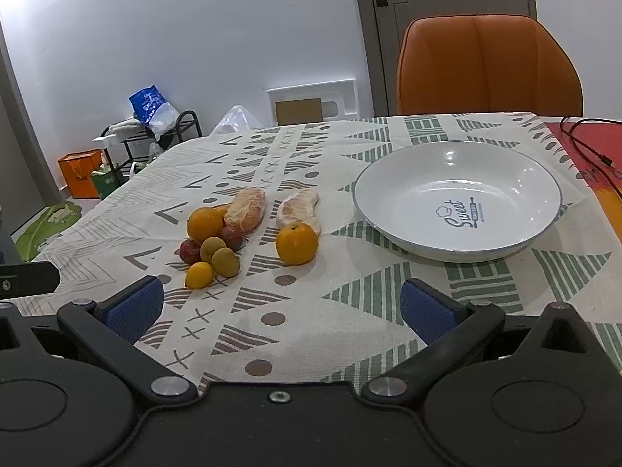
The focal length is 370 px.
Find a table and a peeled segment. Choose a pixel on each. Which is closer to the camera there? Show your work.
Table: at (369, 310), depth ≈ 26.2 cm
Peeled segment: at (299, 206), depth ≈ 39.3 cm
Compare the depths: 26.2 < 39.3
Closer to the camera: table
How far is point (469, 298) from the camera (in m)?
0.246
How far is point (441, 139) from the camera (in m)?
0.490
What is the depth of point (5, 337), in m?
0.069
